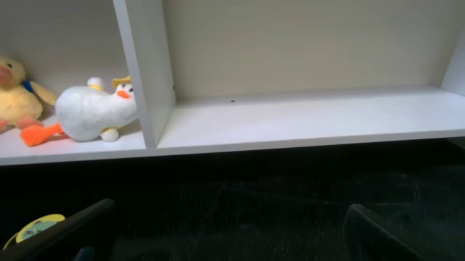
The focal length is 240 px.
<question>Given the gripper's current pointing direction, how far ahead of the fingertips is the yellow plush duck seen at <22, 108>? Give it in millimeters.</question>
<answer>275 millimeters ahead.</answer>
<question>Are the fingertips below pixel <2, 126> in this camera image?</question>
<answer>Yes.</answer>
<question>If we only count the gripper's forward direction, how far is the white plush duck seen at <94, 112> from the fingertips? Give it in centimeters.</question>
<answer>Something like 21.4 centimeters.</answer>
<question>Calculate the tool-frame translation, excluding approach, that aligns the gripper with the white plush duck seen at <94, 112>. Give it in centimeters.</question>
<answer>The in-plane displacement from the gripper axis to the white plush duck seen at <94, 112> amounts to 18.6 centimeters to the left and 5.1 centimeters down.</answer>
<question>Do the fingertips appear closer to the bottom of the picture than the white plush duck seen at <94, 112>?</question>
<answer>Yes.</answer>
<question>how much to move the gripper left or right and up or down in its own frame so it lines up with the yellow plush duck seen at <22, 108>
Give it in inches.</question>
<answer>Move the gripper 13.5 inches to the left and 2.8 inches down.</answer>
